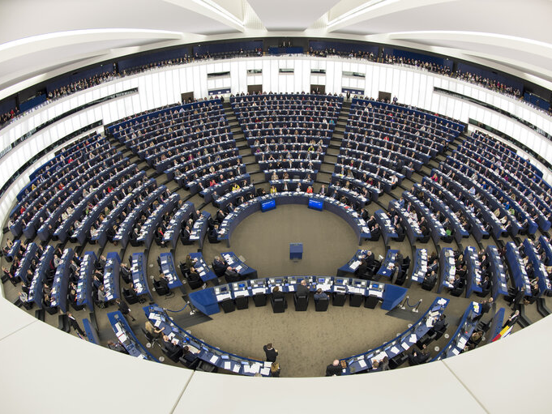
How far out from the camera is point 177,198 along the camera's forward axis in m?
19.8

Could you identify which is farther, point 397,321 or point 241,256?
point 241,256

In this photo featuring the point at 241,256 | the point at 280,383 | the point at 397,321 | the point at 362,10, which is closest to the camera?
the point at 280,383

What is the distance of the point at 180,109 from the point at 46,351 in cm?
2871

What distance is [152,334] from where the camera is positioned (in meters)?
12.7

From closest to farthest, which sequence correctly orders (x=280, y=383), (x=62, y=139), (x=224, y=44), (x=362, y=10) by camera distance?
(x=280, y=383) → (x=362, y=10) → (x=62, y=139) → (x=224, y=44)

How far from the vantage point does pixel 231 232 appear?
18666 mm

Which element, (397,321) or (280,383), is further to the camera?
(397,321)

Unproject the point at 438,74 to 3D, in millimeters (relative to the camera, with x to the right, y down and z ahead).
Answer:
(12298, -9970, 27992)

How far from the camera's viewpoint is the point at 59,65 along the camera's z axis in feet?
82.2

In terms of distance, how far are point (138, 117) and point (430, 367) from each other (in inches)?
1138

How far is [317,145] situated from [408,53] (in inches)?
548

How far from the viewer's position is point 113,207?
62.9 ft

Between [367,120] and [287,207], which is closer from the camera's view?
[287,207]

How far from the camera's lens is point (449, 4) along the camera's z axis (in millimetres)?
13697

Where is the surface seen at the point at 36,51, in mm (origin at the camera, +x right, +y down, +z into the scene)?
(-9640, -6285, 15549)

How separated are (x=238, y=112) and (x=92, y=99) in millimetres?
10058

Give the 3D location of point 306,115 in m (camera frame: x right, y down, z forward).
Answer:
(2.28, -6.73, 27.61)

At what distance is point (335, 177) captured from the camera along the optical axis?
2150 centimetres

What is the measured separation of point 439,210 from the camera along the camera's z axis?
18.4 meters

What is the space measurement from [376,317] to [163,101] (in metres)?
25.0

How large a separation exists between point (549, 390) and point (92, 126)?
29.1m

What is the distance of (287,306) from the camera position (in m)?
14.5
